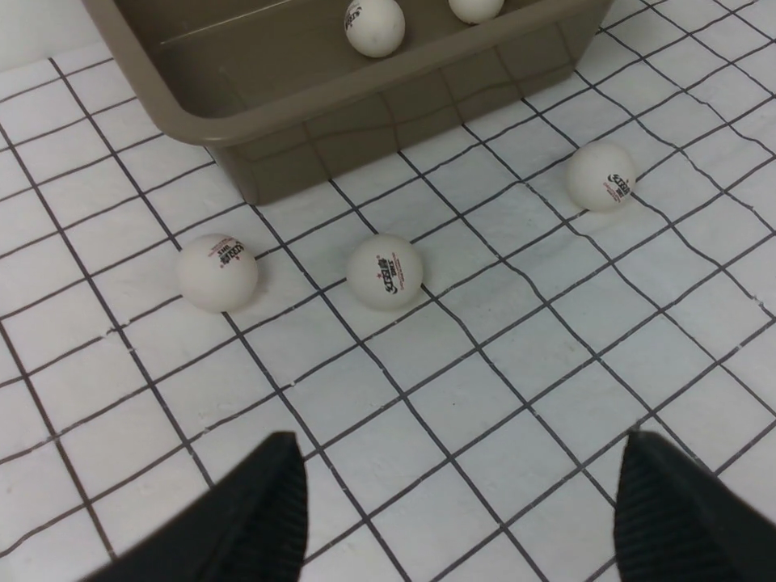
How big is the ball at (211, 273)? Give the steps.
True size: about 3.8 cm
Edges: (179, 280), (256, 265)
Apparent size = sqrt((256 - 179)^2 + (280 - 265)^2) = 78 px
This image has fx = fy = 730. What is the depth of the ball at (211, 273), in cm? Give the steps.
Distance = focal length * true size / apparent size = 730 * 3.8 / 78 = 35.6 cm
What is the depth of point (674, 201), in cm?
44.8
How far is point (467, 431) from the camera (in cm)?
35.7
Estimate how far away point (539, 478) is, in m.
0.345
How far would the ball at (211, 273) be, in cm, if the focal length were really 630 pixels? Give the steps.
Distance = focal length * true size / apparent size = 630 * 3.8 / 78 = 30.7 cm
